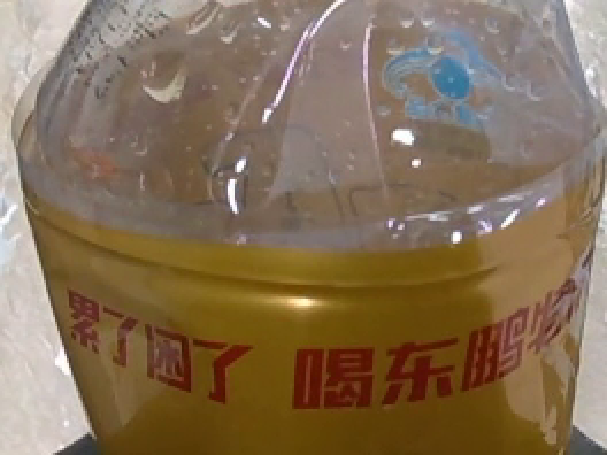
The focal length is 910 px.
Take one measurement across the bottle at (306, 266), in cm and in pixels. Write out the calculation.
Physical size ≈ 4.9 cm
Edge pixels: (42, 266), (589, 266)
Apparent size = 589 - 42 = 547 px
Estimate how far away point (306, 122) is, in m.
0.07
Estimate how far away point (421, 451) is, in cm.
7.4
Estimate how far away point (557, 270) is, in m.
0.07
